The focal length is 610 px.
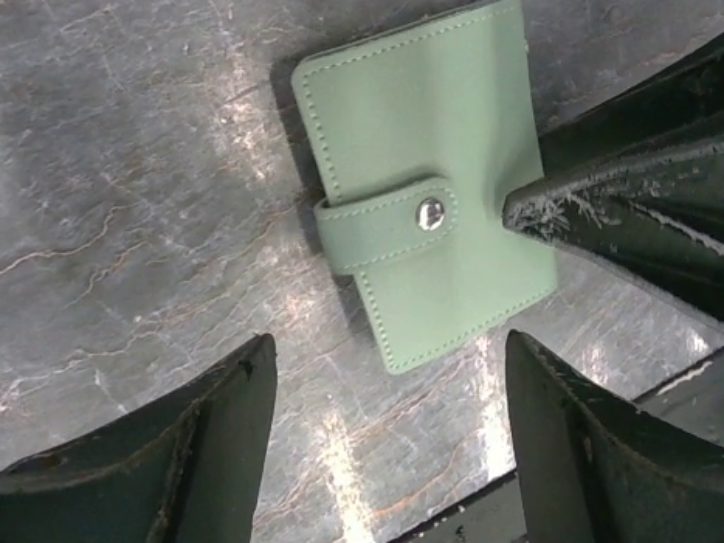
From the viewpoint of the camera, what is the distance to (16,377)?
0.166 meters

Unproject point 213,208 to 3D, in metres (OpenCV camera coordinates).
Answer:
(-0.042, -0.018, 0.175)

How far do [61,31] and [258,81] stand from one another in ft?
0.158

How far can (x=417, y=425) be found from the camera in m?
0.238

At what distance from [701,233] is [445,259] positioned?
0.076 metres

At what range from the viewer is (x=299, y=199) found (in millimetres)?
186

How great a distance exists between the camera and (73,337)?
169 millimetres

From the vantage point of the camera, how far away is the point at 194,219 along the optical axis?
0.174 metres

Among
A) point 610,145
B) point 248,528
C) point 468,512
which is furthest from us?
point 468,512

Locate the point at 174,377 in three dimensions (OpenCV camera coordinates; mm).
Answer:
(-56, 32, 186)

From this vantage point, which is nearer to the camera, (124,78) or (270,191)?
(124,78)

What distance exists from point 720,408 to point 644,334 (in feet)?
0.338

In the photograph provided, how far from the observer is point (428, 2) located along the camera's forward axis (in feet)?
0.603

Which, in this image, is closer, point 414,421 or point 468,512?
point 414,421

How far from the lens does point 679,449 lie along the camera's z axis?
82mm

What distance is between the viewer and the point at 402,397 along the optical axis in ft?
0.754

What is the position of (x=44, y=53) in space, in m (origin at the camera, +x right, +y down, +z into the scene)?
(-0.074, -0.051, 0.146)

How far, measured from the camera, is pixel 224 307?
186mm

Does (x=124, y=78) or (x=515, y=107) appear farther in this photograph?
(x=515, y=107)

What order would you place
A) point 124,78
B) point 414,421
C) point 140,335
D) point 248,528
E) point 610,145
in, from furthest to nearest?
point 414,421 > point 610,145 > point 140,335 > point 124,78 > point 248,528

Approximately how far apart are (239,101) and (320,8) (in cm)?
3.5

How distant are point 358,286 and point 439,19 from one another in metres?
0.082

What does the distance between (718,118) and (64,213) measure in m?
0.167
